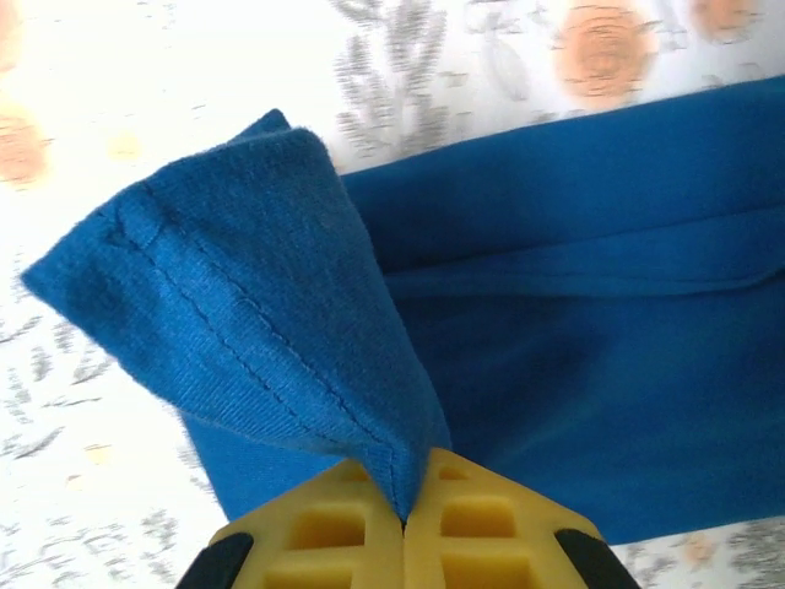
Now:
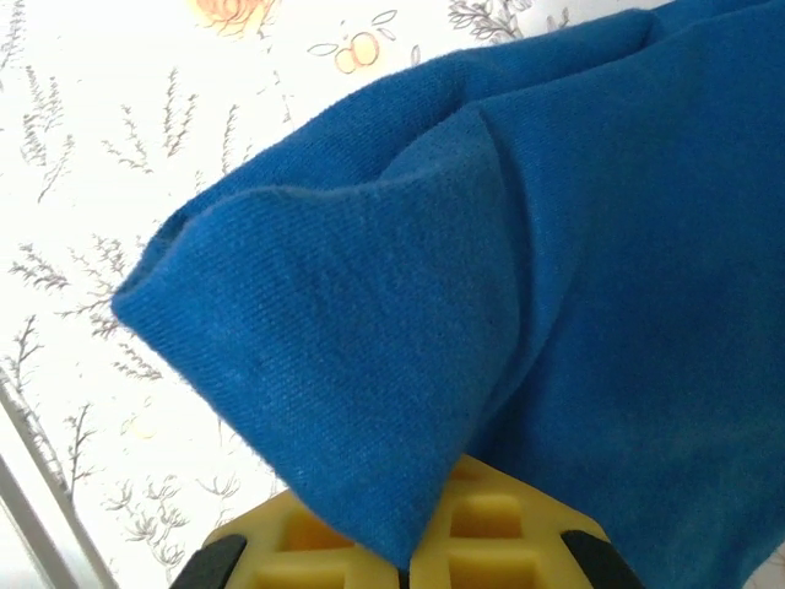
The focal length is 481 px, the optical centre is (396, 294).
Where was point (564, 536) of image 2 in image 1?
on the gripper
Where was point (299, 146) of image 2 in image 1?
moved
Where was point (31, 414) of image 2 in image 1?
out of view
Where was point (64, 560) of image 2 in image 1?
out of view
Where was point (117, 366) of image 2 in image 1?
out of view
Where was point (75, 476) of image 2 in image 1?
out of view
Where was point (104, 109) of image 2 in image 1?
out of view
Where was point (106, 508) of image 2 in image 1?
out of view
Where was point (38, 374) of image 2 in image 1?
out of view
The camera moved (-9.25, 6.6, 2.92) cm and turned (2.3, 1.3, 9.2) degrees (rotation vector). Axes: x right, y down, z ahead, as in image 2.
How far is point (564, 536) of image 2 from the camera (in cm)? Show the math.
Match in image 1: it moves with the camera, so can't triangulate
Estimated depth ≈ 6.1 cm
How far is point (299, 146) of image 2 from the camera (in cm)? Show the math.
Match in image 1: it moved, so can't triangulate
Estimated depth ≈ 7.7 cm
